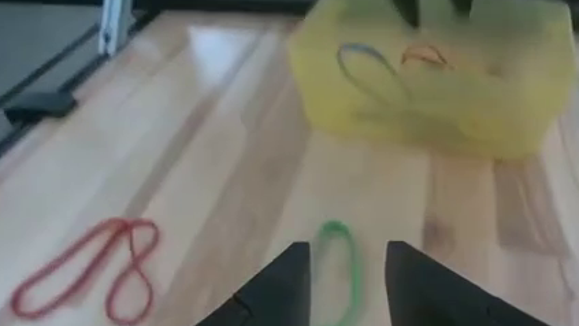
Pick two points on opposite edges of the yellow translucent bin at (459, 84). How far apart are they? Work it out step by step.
Actual span ≈ 17.8 cm
Edge pixels: (290, 59), (576, 81)
Span in pixels = √((576 − 290)² + (81 − 59)²) = 287 px
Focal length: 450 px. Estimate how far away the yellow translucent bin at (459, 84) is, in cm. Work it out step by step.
Distance = focal length × actual span / span in pixels = 450 × 17.8 / 287 = 27.9 cm
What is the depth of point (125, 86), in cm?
40.7
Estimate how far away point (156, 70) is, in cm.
42.5
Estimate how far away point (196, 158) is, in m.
0.329
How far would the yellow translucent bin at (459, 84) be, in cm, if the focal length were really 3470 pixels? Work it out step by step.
Distance = focal length × actual span / span in pixels = 3470 × 17.8 / 287 = 215.2 cm
